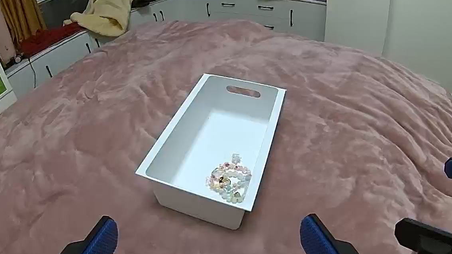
Does a 0.3 meters opening suffice to grasp the white box across its width?
=> yes
I want to know how far the white box seen at column 216, row 122 is from the yellow garment seen at column 105, row 16. A rough figure will do.
=> 1.58 meters
Find which of the white box and the yellow garment seen at column 105, row 16 lies farther from the camera.
=> the yellow garment
